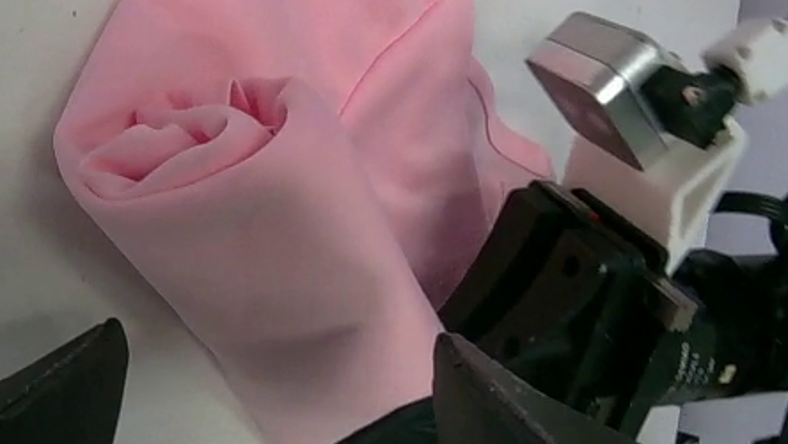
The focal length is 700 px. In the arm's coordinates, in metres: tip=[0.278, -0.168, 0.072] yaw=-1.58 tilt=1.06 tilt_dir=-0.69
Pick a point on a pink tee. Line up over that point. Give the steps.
Pink tee: pixel (275, 224)
Spot straight below the gripper: (114, 304)
Error right in the image ≈ 0.011 m
Error up in the image ≈ 0.024 m
Image right, in the arm's axes = (cos(yaw), sin(yaw)) = (cos(-1.58), sin(-1.58)) = (-0.009, -1.000)
Image up, in the arm's axes = (-sin(yaw), cos(yaw)) = (1.000, -0.009)
Move = error right × image right + error up × image up = 0.011 × (-0.009, -1.000) + 0.024 × (1.000, -0.009) = (0.024, -0.011) m
Target = tip + move = (0.278, -0.168) + (0.024, -0.011) = (0.302, -0.179) m
Distance to move = √(0.024² + (-0.011)²) = 0.026 m
Lined up before moving (within 0.02 m)? 0.026 ≥ 0.02, so no
